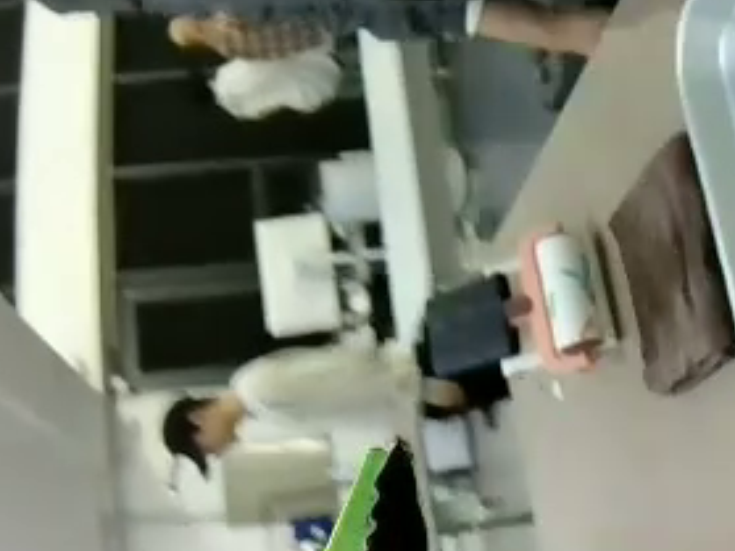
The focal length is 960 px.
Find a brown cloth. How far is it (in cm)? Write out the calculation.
Position in the image: (662, 228)
Edge pixels: (642, 171), (695, 386)
Size in pixels = √((695 - 642)² + (386 - 171)²) = 221 px
True size ≈ 16.6 cm
Depth = focal length · true size / size in pixels = 960 · 16.6 / 221 = 72.1 cm
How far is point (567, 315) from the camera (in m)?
0.832
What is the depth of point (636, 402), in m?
0.807
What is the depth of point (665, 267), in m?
0.698
